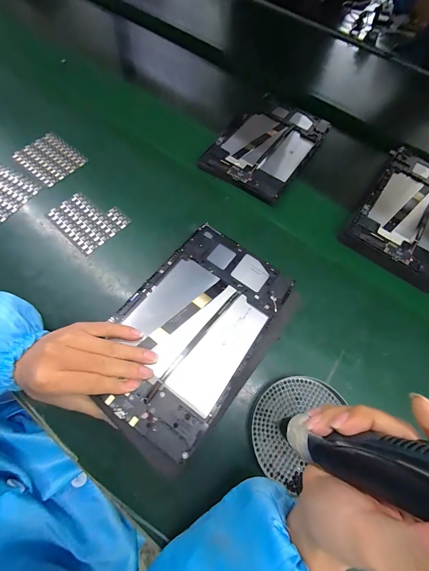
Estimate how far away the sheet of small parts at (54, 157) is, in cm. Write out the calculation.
Edge pixels: (12, 155), (87, 161)
True span ~ 12.3 cm
Apparent span = sqrt((87 - 12)**2 + (161 - 155)**2) = 75 px
Focal length ~ 240 px
Depth = focal length * true span / apparent span = 240 * 12.3 / 75 = 39.4 cm
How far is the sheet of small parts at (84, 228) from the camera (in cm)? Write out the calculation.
Edge pixels: (68, 199), (108, 240)
True span ~ 8.7 cm
Apparent span = sqrt((108 - 68)**2 + (240 - 199)**2) = 57 px
Depth = focal length * true span / apparent span = 240 * 8.7 / 57 = 36.6 cm
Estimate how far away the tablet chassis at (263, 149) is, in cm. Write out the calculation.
Edge pixels: (197, 166), (330, 125)
True span ~ 25.1 cm
Apparent span = sqrt((330 - 197)**2 + (166 - 125)**2) = 139 px
Depth = focal length * true span / apparent span = 240 * 25.1 / 139 = 43.3 cm
